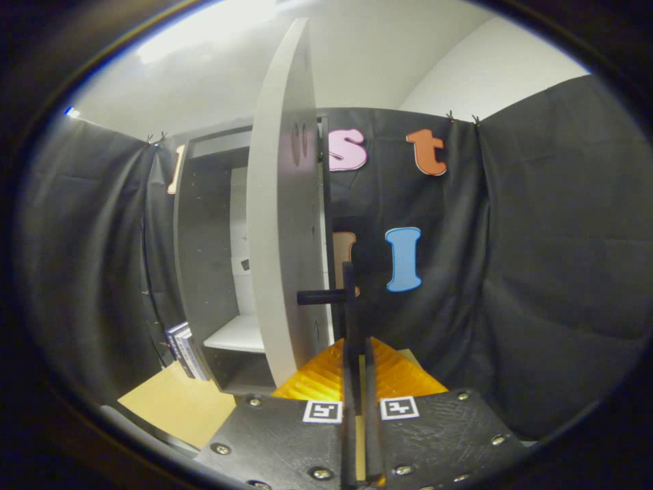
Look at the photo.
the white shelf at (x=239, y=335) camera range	10.2 in.
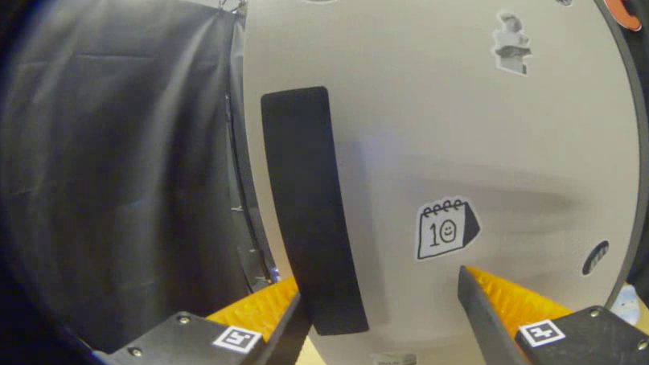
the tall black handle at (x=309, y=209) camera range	4.5 in.
